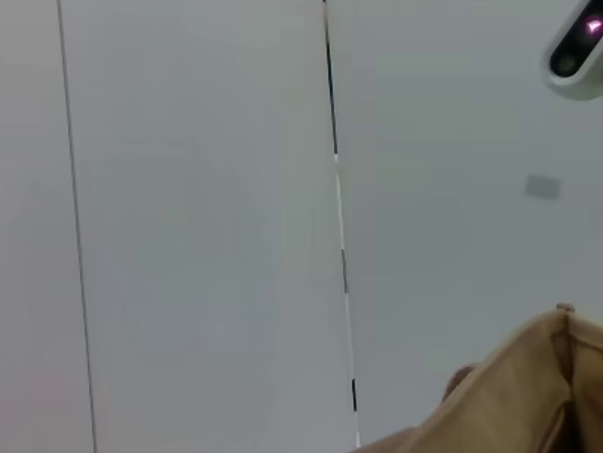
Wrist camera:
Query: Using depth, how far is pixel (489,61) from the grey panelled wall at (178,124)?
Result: approximately 33.9 centimeters
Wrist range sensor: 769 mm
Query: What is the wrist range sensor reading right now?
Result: The wrist range sensor reads 769 mm.
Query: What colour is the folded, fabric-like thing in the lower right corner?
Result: It is tan brown.
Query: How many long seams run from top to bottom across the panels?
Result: There are two long seams.
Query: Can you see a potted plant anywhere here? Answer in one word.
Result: No
